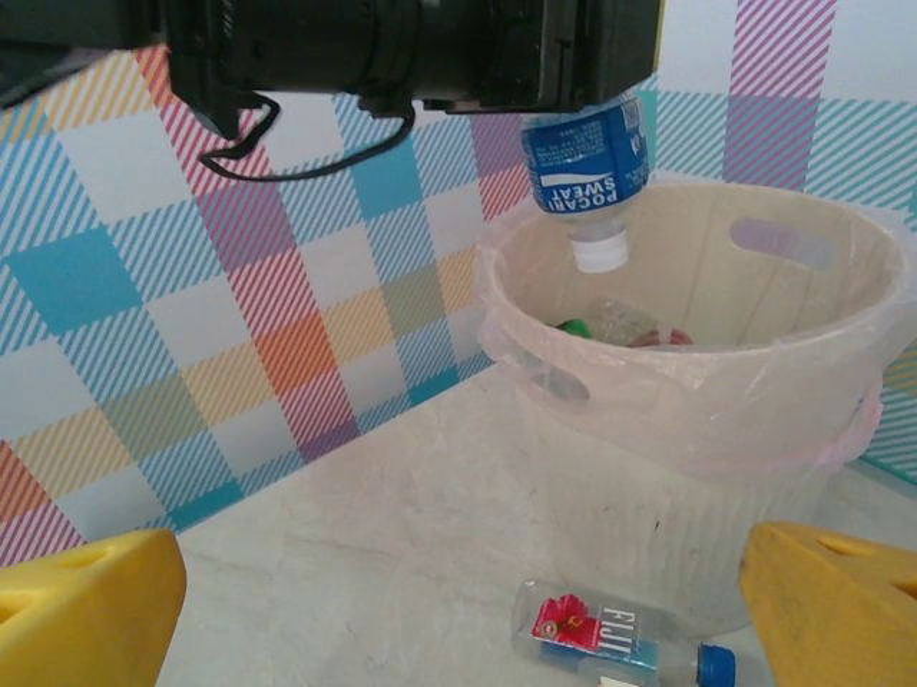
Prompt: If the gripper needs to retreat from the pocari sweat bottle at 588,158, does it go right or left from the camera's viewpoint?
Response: left

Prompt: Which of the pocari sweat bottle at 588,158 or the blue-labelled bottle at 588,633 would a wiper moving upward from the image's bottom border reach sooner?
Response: the blue-labelled bottle

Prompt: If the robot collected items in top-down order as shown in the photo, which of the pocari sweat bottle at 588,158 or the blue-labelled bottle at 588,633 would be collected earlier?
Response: the pocari sweat bottle

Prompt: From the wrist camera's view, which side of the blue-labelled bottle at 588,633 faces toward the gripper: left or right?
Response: left

